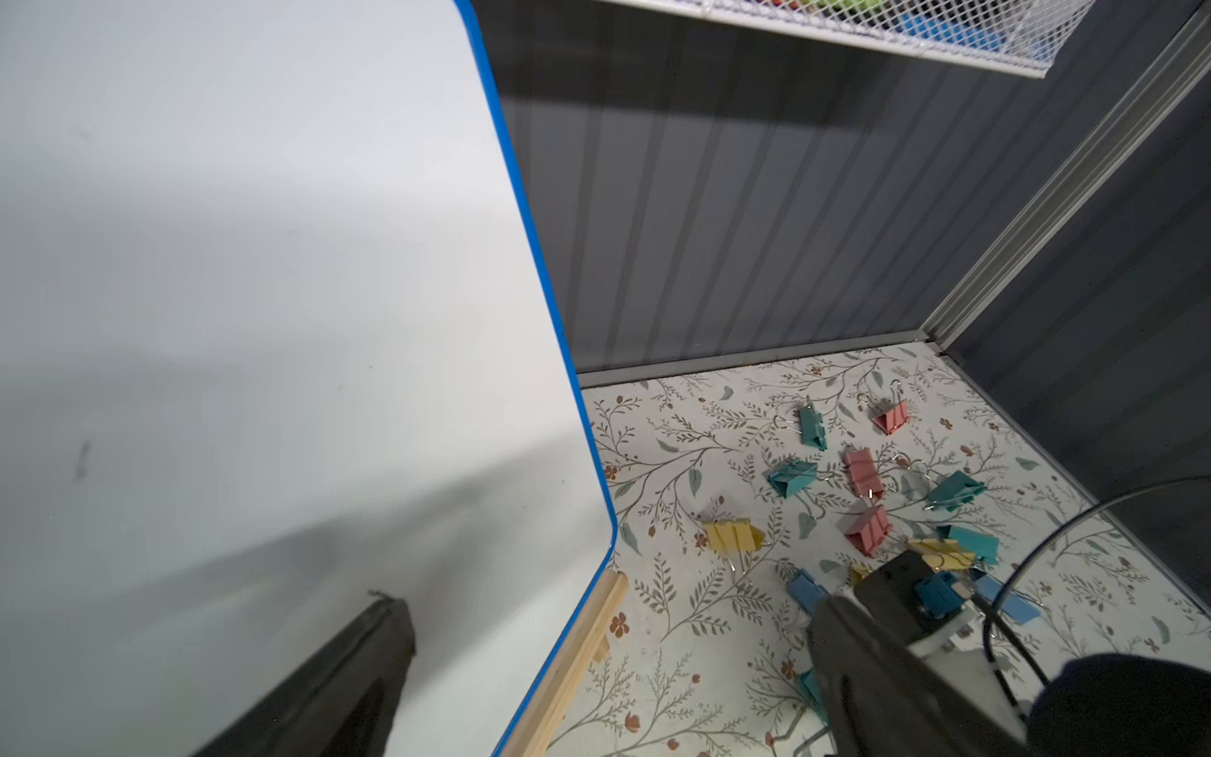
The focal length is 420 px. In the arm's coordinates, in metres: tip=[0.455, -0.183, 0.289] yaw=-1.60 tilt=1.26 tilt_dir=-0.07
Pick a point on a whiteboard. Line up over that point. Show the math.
Whiteboard: at (260, 328)
Where the gripper would land: below the image
Error right in the image ≈ -0.093 m
Error up in the image ≈ 0.054 m
Image right, in the arm's axes = (cos(yaw), sin(yaw)) = (cos(-1.60), sin(-1.60)) = (-0.029, -1.000)
Image up, in the arm's axes = (-sin(yaw), cos(yaw)) = (1.000, -0.029)
Move = error right × image right + error up × image up = -0.093 × (-0.029, -1.000) + 0.054 × (1.000, -0.029) = (0.057, 0.091) m
New position = tip + move = (0.455, -0.183) + (0.057, 0.091) = (0.512, -0.092) m
Distance to move = √(0.057² + 0.091²) = 0.107 m
Already lined up (within 0.02 m)? 0.107 ≥ 0.02, so no
